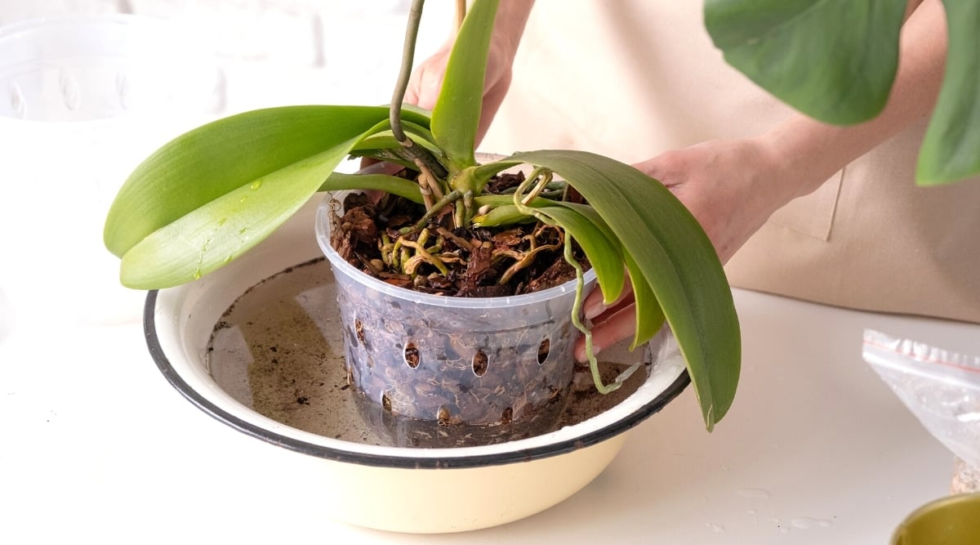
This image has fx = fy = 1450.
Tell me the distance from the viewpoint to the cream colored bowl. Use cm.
73.4 cm.
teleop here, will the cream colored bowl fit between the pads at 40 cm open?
Yes.
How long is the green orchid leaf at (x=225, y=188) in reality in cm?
18.0 cm.
